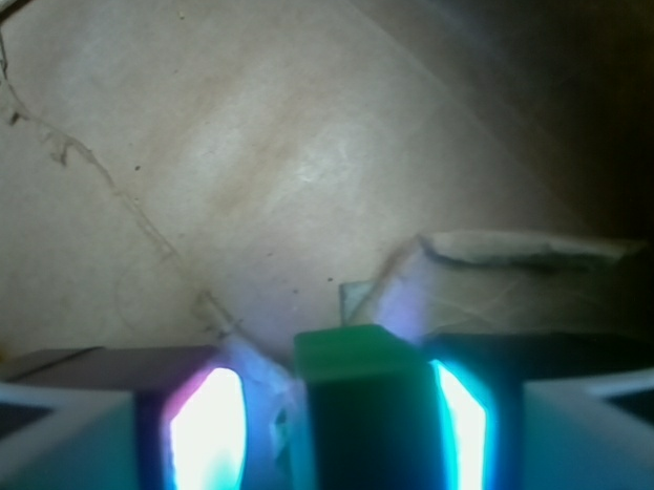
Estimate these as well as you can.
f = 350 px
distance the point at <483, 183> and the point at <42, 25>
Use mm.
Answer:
96mm
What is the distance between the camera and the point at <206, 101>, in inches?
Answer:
2.5in
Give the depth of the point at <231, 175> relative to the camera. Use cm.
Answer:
6.4cm
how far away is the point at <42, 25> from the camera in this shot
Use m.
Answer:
0.063m
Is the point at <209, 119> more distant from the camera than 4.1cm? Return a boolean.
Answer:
True
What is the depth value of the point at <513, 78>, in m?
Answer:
0.068m
